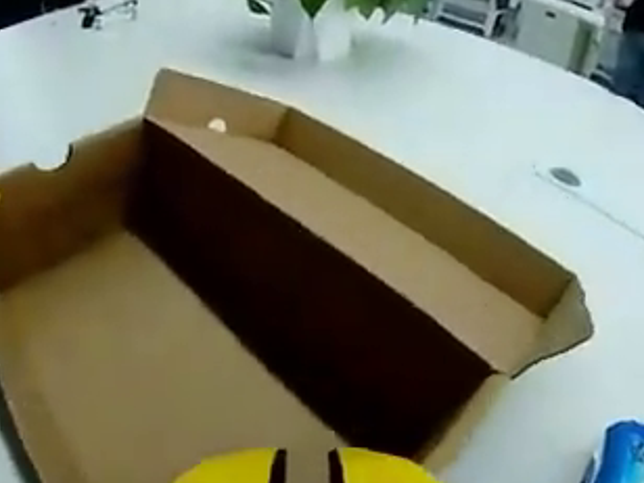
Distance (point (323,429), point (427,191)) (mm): 200
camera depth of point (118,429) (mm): 206
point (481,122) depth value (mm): 555
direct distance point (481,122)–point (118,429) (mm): 547
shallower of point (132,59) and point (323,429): point (323,429)
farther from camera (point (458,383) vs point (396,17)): point (396,17)
